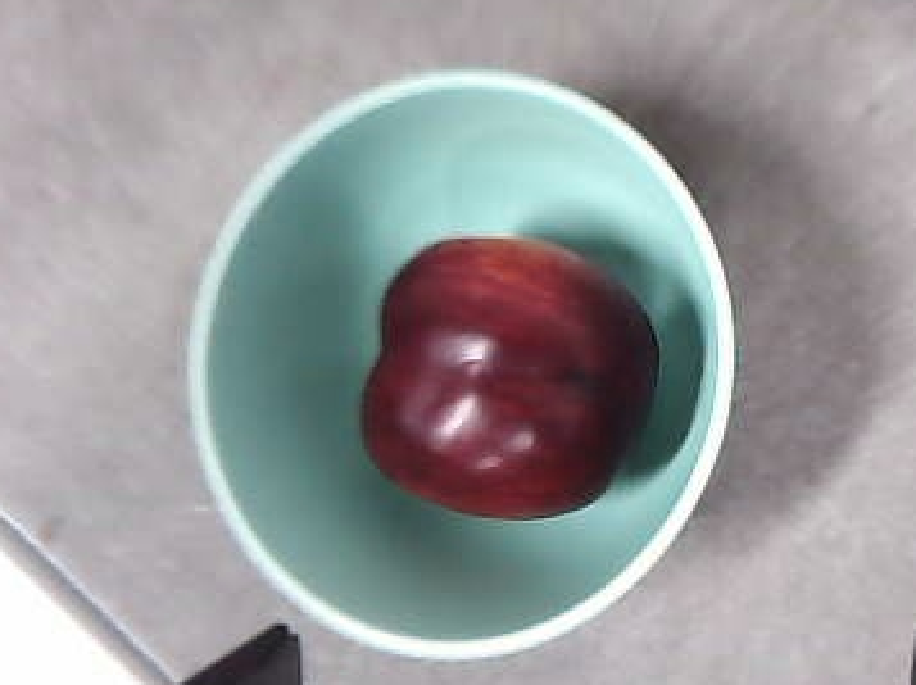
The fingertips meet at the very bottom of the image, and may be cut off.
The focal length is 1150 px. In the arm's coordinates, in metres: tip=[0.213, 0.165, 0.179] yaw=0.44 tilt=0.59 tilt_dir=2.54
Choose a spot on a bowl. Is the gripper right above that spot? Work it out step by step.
Bowl: pixel (288, 504)
Where the gripper would land: (816, 598)
Offset right in the picture ≈ -0.115 m
Offset up in the picture ≈ 0.020 m
Picture right, in the arm's axes = (cos(yaw), sin(yaw)) = (cos(0.44), sin(0.44)) = (0.905, 0.426)
Picture up, in the arm's axes = (-sin(yaw), cos(yaw)) = (-0.426, 0.905)
Move = offset right × picture right + offset up × picture up = -0.115 × (0.905, 0.426) + 0.020 × (-0.426, 0.905) = (-0.113, -0.031) m
New position = tip + move = (0.213, 0.165) + (-0.113, -0.031) = (0.100, 0.134) m
Distance to move = √((-0.113)² + (-0.031)²) = 0.117 m
Lined up (within 0.02 m)? 0.117 ≥ 0.02, so no
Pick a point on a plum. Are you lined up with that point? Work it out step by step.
Plum: pixel (506, 373)
Where the gripper would land: (816, 598)
Offset right in the picture ≈ -0.053 m
Offset up in the picture ≈ 0.046 m
Picture right, in the arm's axes = (cos(yaw), sin(yaw)) = (cos(0.44), sin(0.44)) = (0.905, 0.426)
Picture up, in the arm's axes = (-sin(yaw), cos(yaw)) = (-0.426, 0.905)
Move = offset right × picture right + offset up × picture up = -0.053 × (0.905, 0.426) + 0.046 × (-0.426, 0.905) = (-0.068, 0.019) m
New position = tip + move = (0.213, 0.165) + (-0.068, 0.019) = (0.145, 0.184) m
Distance to move = √((-0.068)² + 0.019²) = 0.071 m
Lined up (within 0.02 m)? 0.071 ≥ 0.02, so no
